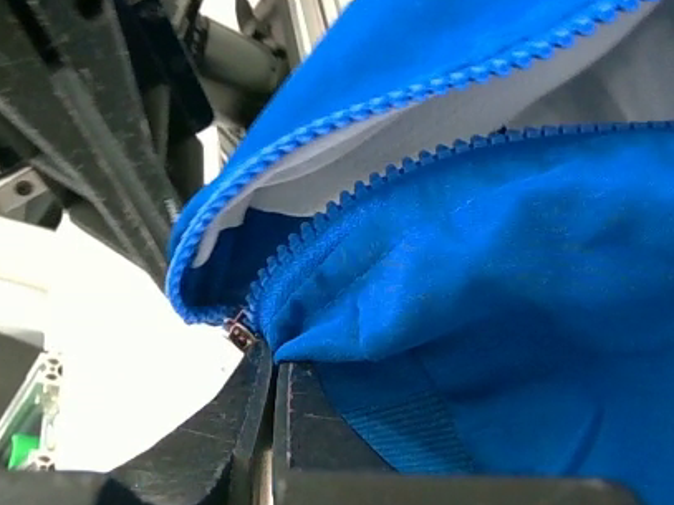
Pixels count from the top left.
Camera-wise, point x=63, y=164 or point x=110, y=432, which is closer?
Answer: point x=63, y=164
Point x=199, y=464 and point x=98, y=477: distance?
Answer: around 0.047 meters
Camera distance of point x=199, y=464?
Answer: around 0.078 meters
